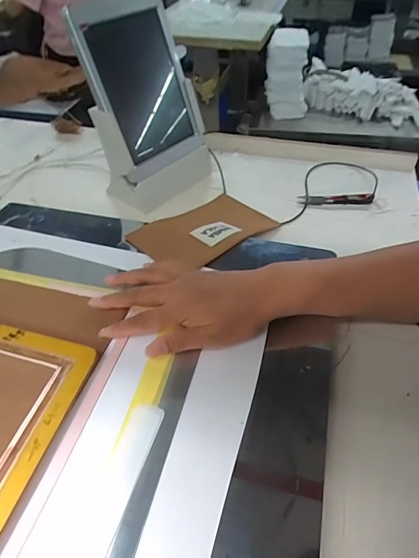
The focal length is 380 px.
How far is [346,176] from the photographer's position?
61.0 centimetres

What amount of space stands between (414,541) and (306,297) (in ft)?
0.648

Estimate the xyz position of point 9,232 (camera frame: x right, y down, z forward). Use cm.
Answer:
(-25.9, -6.1, 49.4)

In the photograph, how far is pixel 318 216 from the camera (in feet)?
1.757

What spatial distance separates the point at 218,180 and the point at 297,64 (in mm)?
1221

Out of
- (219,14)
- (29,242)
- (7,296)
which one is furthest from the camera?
(219,14)

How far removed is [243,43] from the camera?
164.0cm

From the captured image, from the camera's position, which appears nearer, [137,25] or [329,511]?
[329,511]

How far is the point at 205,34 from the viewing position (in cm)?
173.4

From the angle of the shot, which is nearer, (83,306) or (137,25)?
(83,306)

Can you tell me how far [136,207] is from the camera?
562mm

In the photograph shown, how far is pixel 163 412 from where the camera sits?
1.050 ft

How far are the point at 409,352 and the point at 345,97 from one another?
4.875ft

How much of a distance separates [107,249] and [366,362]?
314 mm

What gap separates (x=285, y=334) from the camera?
391mm

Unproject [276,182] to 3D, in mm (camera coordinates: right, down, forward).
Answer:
(106, -151, 599)

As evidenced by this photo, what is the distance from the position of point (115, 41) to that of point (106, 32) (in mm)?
16

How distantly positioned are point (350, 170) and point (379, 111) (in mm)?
1123

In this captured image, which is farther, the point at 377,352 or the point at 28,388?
the point at 377,352

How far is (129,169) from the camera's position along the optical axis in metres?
0.522

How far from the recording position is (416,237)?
51.8 centimetres

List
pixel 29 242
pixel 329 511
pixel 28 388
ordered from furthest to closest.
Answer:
pixel 29 242 → pixel 28 388 → pixel 329 511

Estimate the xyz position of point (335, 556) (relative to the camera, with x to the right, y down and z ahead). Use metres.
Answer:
(0.089, 0.196, 0.270)
